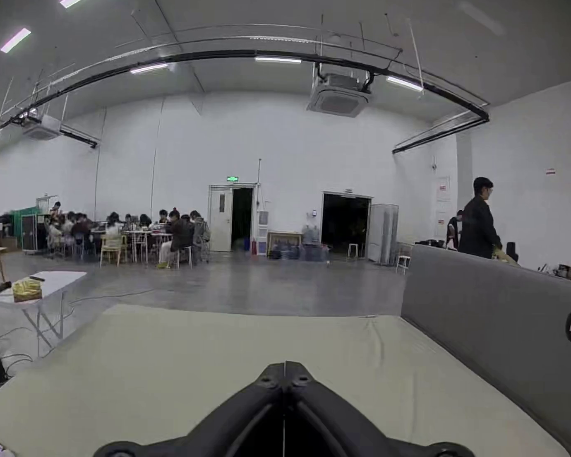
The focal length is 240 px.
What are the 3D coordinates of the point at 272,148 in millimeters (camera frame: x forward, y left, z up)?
(7041, 389, 2464)

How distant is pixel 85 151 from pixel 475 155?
1361.7cm

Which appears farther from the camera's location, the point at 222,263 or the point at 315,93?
the point at 222,263

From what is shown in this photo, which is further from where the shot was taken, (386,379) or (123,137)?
(123,137)

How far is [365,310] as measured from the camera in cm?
301.6

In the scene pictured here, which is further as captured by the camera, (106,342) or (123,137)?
(123,137)

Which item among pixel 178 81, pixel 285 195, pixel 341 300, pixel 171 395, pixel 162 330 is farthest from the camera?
pixel 285 195

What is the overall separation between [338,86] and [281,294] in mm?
3508

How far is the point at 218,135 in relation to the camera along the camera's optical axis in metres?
6.888

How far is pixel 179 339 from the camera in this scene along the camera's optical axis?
985 mm

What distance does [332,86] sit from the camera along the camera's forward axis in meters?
3.417

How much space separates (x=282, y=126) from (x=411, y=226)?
5397 millimetres

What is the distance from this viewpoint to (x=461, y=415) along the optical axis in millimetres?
475

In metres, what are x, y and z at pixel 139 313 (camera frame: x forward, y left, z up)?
(1.202, 0.906, -0.498)

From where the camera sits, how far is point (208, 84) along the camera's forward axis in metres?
6.335

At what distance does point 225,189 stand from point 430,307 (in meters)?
6.647

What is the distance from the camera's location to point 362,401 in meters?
0.635

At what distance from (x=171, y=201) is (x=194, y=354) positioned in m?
6.901

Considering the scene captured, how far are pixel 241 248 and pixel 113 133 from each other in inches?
246.52

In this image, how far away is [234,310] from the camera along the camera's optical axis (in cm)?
275.1

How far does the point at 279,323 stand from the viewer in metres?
1.291

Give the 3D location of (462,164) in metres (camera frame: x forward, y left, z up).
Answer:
(6.181, -5.716, 2.283)

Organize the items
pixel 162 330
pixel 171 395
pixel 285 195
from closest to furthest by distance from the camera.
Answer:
pixel 171 395 < pixel 162 330 < pixel 285 195
